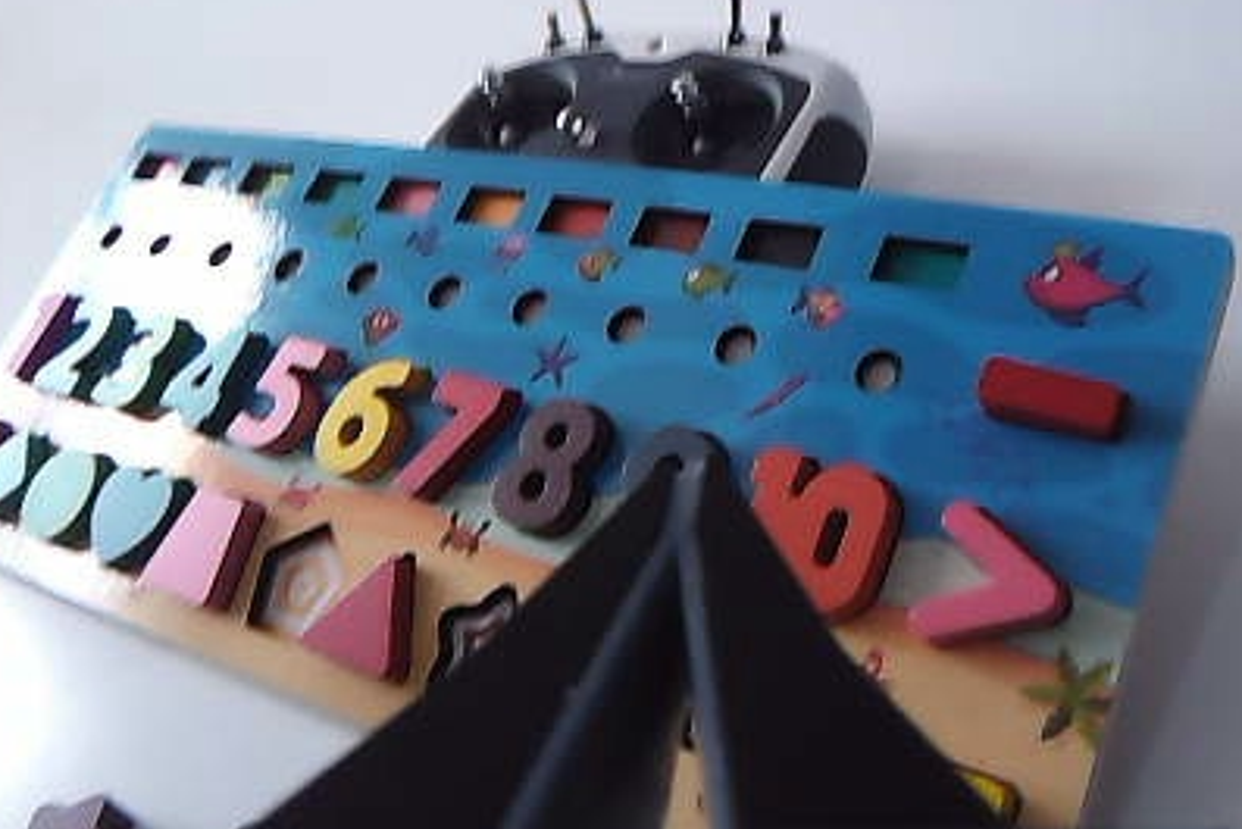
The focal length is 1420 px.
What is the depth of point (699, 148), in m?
0.464
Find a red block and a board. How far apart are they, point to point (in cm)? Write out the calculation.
Red block: at (1027, 395), depth ~ 34.1 cm
Board: at (320, 395), depth ~ 42.6 cm
Offset in the image plane ~ 19.7 cm
Depth offset = 42.6 - 34.1 = 8.5 cm
Total distance = sqrt(offset in the image plane**2 + depth offset**2) = sqrt(19.7**2 + 8.5**2) = 21.5 cm
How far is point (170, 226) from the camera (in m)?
0.497
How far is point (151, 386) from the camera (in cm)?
45.4
